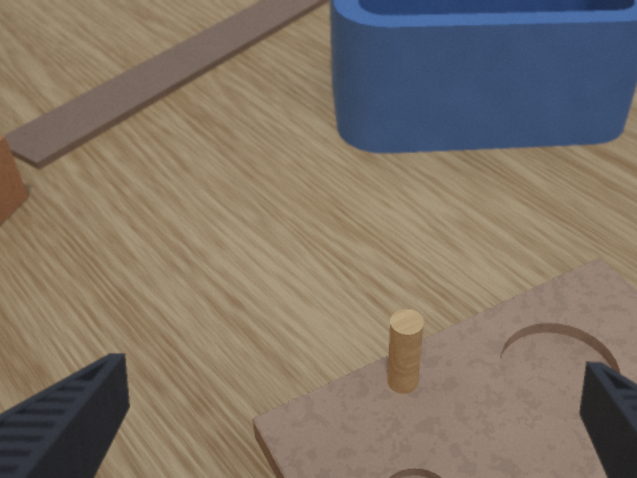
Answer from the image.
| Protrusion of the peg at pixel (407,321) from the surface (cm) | 2.4 |
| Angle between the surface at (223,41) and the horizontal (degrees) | 0 |
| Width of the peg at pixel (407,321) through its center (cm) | 0.8 |
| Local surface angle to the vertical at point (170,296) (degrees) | 90 |
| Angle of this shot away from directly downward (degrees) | 48 |
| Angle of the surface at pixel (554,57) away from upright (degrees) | 0 |
